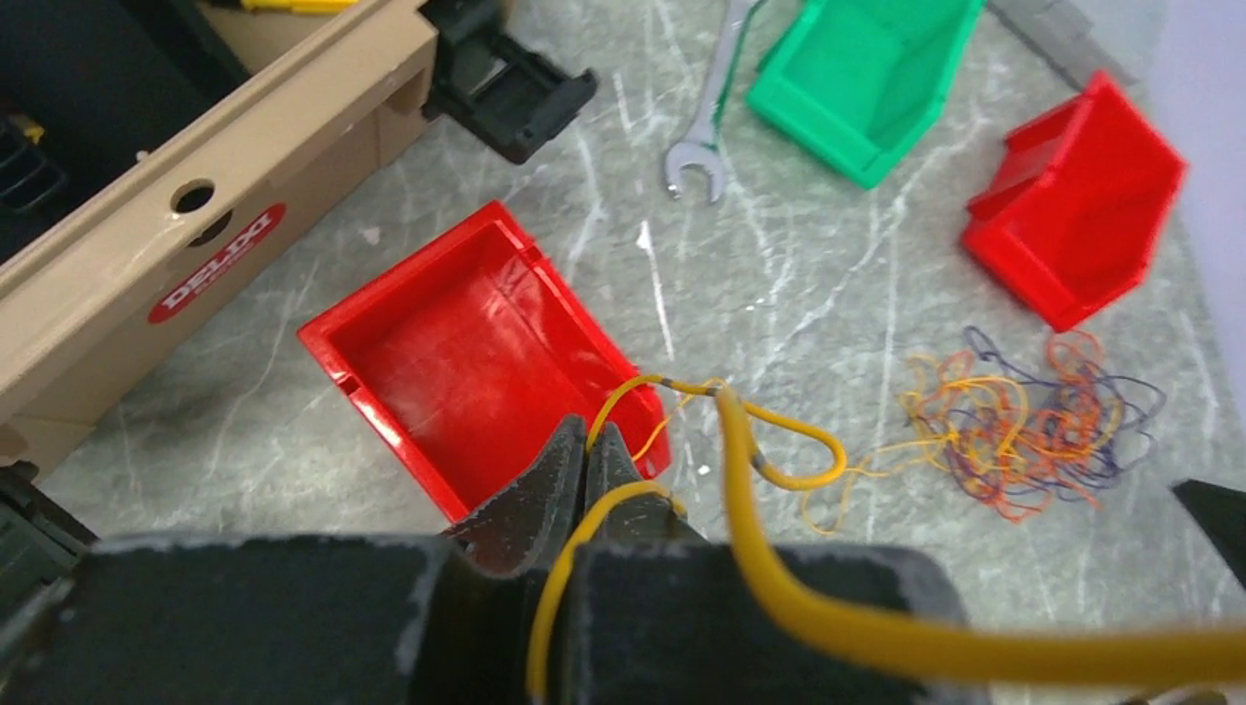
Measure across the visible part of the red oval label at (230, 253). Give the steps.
True size ≈ 7.8 cm
Edge pixels: (151, 322), (284, 207)
Apparent size = √((284 − 151)² + (322 − 207)²) = 176 px
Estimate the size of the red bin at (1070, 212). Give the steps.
True size ≈ 16.7 cm
Edge pixels: (1011, 133), (1143, 279)
Apparent size = √((1143 − 1011)² + (279 − 133)²) = 197 px
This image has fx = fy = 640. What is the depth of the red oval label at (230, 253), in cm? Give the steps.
Distance = focal length × true size / apparent size = 640 × 7.8 / 176 = 28.4 cm
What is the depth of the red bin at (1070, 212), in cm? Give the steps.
Distance = focal length × true size / apparent size = 640 × 16.7 / 197 = 54.3 cm
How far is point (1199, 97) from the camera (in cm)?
65.4
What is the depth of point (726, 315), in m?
0.453
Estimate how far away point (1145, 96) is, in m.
0.663
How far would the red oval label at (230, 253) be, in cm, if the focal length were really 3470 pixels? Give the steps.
Distance = focal length × true size / apparent size = 3470 × 7.8 / 176 = 153.8 cm
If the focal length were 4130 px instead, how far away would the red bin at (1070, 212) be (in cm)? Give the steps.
Distance = focal length × true size / apparent size = 4130 × 16.7 / 197 = 350.1 cm
